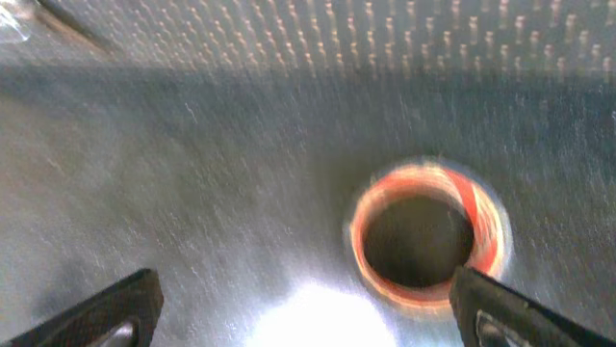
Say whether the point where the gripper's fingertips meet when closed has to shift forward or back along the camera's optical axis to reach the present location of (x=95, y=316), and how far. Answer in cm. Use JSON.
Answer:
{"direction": "back", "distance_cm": 3.1}

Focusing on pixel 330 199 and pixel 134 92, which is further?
pixel 134 92

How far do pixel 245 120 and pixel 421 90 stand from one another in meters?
0.153

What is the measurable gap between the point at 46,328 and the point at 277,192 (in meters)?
0.203

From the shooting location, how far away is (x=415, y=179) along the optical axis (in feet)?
0.662

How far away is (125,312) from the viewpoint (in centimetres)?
7.8

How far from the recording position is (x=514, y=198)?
0.215 metres

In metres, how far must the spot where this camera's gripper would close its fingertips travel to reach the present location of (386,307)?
0.145

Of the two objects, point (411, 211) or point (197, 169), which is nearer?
point (411, 211)

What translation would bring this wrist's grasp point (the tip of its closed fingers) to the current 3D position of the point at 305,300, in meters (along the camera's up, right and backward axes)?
(-0.062, -0.001, -0.136)

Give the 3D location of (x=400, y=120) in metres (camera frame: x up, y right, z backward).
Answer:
(0.044, 0.075, -0.250)

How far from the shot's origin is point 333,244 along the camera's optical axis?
0.790ft

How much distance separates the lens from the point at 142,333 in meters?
0.087

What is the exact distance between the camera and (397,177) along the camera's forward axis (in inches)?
7.94

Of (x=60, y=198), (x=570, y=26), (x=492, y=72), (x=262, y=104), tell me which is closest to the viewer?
(x=570, y=26)

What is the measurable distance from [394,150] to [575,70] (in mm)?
133

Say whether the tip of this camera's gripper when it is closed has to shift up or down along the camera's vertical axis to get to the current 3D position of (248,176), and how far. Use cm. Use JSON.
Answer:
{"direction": "up", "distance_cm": 3.0}

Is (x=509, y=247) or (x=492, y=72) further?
(x=492, y=72)

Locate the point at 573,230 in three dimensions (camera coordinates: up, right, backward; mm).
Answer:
(-35, 171, -201)

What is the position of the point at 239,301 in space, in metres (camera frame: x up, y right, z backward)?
(-0.099, -0.053, -0.249)

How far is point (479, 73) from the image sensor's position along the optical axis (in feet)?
0.781

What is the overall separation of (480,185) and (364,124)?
0.097 meters

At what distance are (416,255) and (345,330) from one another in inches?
2.87

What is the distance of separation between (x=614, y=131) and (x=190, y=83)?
1.140 ft

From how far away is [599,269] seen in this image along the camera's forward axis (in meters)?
0.193

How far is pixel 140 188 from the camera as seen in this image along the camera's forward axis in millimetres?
304

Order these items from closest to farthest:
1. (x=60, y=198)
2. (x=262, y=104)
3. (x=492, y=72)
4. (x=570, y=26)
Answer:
1. (x=570, y=26)
2. (x=492, y=72)
3. (x=262, y=104)
4. (x=60, y=198)
